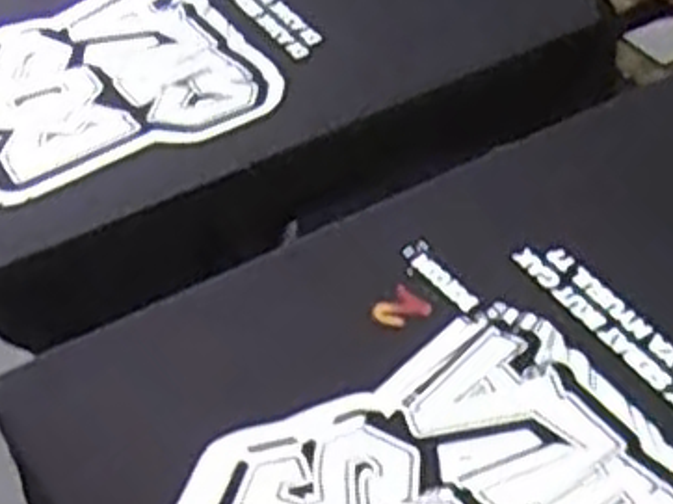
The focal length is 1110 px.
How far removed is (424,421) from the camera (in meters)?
0.661

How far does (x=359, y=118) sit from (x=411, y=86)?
2.03 inches

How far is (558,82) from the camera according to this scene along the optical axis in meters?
0.963

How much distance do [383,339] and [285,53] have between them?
31.4 centimetres

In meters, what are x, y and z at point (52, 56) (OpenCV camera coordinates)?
(-0.234, -0.160, 0.915)

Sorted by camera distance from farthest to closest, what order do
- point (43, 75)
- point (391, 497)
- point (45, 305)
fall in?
point (43, 75)
point (45, 305)
point (391, 497)

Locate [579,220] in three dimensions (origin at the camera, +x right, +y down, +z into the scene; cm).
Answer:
(16.8, -2.1, 78.0)

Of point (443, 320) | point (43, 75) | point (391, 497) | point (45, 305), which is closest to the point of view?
point (391, 497)

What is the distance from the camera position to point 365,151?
0.884 m

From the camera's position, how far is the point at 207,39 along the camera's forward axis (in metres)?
0.934

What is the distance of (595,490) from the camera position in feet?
2.065

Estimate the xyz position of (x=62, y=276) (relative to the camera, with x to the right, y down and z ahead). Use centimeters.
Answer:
(-19.6, 1.7, 78.4)

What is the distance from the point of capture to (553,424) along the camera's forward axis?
2.170ft

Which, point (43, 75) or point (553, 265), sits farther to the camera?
point (43, 75)

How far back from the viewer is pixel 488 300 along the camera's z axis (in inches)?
28.74

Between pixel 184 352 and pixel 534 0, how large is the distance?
45.2 cm

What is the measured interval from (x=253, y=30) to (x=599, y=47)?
1.002 feet

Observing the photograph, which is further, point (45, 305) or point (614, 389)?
point (45, 305)

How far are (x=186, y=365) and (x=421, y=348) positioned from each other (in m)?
0.149

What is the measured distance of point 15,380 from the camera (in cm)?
66.4

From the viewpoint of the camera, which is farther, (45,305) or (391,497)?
(45,305)

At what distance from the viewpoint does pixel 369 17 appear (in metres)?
0.948
